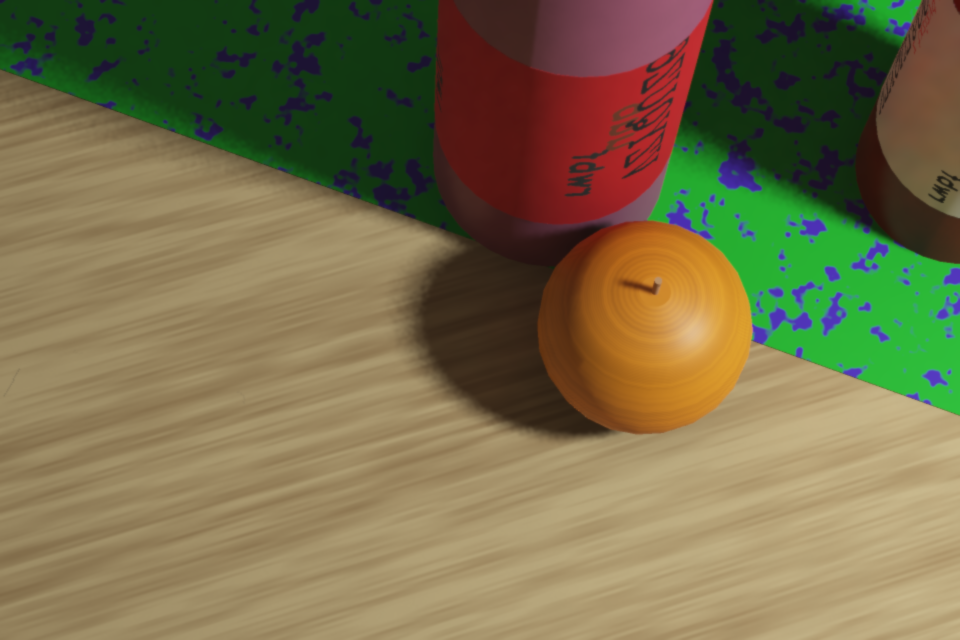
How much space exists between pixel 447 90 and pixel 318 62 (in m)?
0.117

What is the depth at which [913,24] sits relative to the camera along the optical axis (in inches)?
29.69

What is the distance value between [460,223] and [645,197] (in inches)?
2.85

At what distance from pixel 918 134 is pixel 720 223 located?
0.095 metres

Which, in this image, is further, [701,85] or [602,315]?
[701,85]

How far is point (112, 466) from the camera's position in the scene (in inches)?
31.29

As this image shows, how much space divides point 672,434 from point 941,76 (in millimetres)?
165

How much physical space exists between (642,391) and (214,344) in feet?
0.538

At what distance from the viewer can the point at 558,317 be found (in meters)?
0.762

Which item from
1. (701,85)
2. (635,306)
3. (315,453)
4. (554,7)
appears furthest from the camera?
(701,85)

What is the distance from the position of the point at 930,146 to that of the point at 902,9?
0.401ft

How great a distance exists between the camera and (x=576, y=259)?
0.767m

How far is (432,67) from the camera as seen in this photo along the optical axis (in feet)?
2.803

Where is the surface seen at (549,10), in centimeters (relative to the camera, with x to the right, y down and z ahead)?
(2.0, -9.0, 64.7)

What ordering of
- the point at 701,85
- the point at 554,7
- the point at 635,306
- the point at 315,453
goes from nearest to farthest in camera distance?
the point at 554,7, the point at 635,306, the point at 315,453, the point at 701,85

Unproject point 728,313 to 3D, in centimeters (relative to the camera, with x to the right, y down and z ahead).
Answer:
(8.5, -0.2, 75.8)

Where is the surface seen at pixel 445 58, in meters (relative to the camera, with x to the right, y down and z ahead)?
(-0.011, -0.086, 0.733)

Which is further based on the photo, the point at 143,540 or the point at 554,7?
the point at 143,540

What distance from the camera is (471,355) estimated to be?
0.814 m

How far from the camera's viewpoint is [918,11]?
750 mm

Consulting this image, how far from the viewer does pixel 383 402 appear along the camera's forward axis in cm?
80.7

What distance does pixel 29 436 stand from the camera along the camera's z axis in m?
0.798
